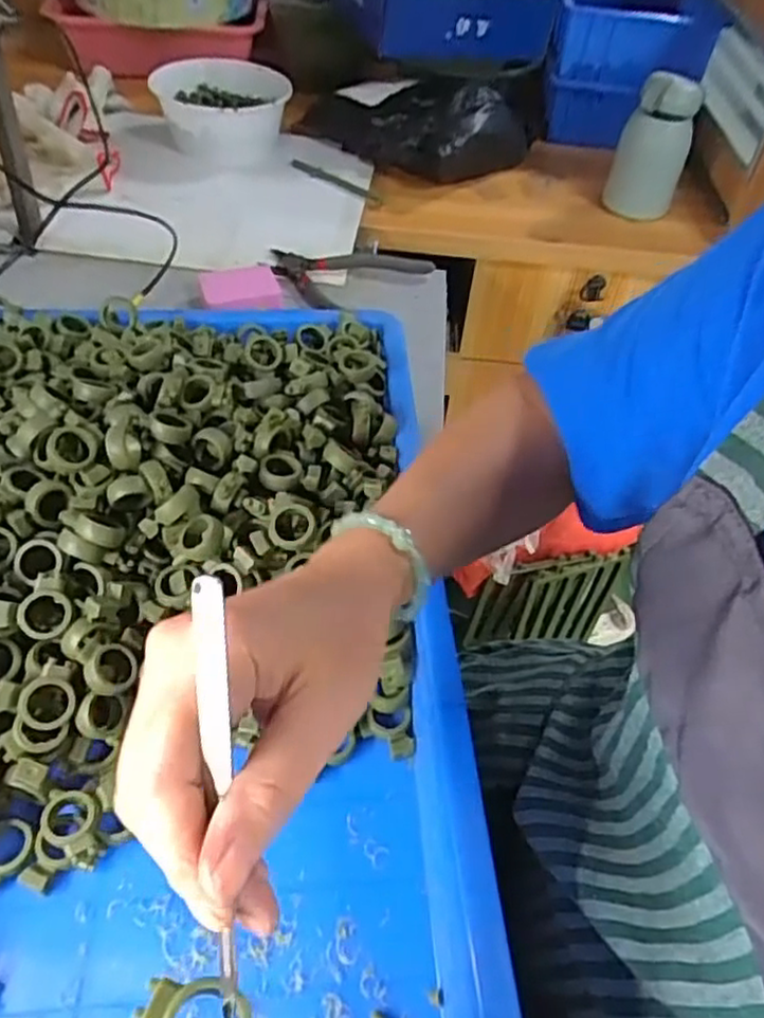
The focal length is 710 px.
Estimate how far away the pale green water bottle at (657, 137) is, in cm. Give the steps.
Endpoints: (679, 74), (628, 219)
Physical span ≈ 18.0 cm
Apparent span = √((679 − 628)² + (219 − 74)²) = 154 px
Distance from the camera = focal length × physical span / apparent span = 710 × 18.0 / 154 = 83.0 cm
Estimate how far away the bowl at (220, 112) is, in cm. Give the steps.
Endpoints: (148, 88), (293, 89)
Physical span ≈ 19.0 cm
Apparent span = √((293 − 148)² + (89 − 88)²) = 145 px
Distance from the camera = focal length × physical span / apparent span = 710 × 19.0 / 145 = 93.0 cm
